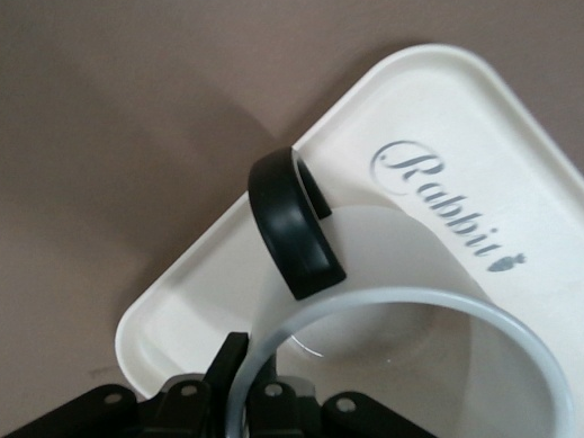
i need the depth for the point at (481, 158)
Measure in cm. Approx. 19.5 cm
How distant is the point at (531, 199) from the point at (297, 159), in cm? Approx. 12.3 cm
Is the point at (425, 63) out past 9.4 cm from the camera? Yes
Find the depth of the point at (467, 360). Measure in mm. Approx. 176 mm
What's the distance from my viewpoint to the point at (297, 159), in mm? Approx. 139 mm
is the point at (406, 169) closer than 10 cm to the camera No
